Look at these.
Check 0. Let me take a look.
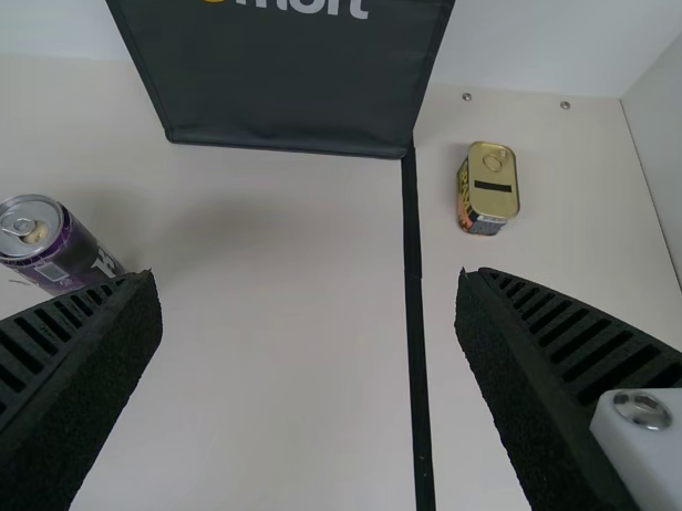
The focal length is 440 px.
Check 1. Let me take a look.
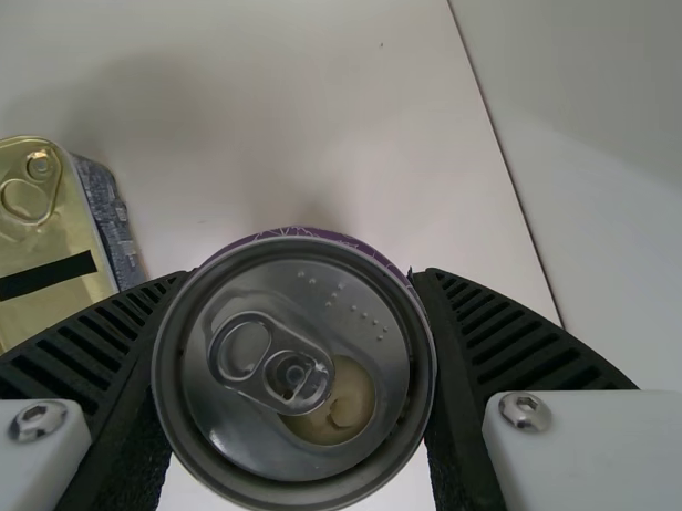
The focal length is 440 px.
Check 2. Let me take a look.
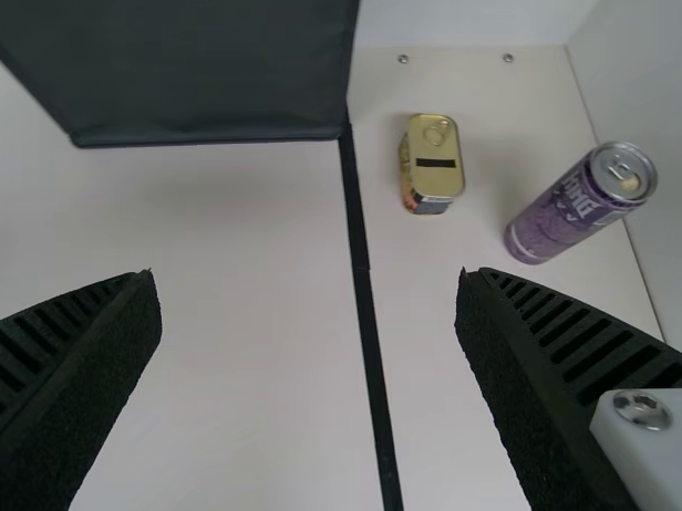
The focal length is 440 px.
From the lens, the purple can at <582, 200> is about 34.9 cm away.
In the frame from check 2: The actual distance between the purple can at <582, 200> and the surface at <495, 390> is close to 31.4 cm.
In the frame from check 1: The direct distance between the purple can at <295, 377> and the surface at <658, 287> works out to 23.6 cm.
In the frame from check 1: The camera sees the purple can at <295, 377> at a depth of 8.3 cm.
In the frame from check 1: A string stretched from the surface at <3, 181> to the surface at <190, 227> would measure 8.3 cm.
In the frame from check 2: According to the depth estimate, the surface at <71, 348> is 8.1 cm from the camera.
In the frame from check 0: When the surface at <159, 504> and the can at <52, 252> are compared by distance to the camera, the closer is the can at <52, 252>.
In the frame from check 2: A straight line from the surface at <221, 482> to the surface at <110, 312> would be 33.7 cm long.
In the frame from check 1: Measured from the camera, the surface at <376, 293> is 8.7 cm away.
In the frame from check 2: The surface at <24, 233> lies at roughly 43.0 cm from the camera.
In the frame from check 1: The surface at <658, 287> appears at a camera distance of 23.4 cm.
